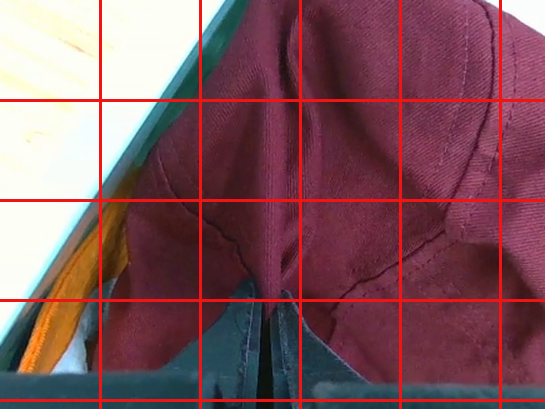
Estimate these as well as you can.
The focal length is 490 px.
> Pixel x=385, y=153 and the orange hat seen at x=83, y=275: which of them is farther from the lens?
orange hat seen at x=83, y=275
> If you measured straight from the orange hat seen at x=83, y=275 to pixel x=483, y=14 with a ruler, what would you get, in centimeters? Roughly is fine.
15
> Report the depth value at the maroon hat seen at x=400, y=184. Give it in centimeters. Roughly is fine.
14
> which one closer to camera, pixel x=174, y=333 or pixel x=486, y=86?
pixel x=486, y=86
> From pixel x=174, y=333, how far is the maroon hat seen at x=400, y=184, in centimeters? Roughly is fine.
8
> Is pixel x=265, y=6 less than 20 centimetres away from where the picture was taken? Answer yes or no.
yes
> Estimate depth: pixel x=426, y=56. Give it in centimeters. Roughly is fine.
13
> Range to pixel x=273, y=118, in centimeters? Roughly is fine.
14
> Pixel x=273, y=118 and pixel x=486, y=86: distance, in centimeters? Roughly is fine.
6
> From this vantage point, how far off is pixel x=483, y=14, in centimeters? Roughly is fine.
12
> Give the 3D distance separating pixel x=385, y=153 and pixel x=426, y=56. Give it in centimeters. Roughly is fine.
3
